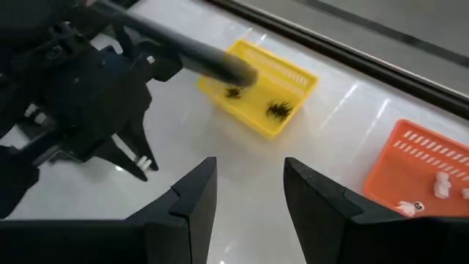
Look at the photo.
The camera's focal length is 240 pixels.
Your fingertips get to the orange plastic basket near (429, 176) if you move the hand twenty-five centimetres to the right, eleven centimetres down and eighteen centimetres forward.
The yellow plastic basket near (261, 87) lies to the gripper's right.
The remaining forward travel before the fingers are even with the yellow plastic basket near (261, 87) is thirty-one centimetres.
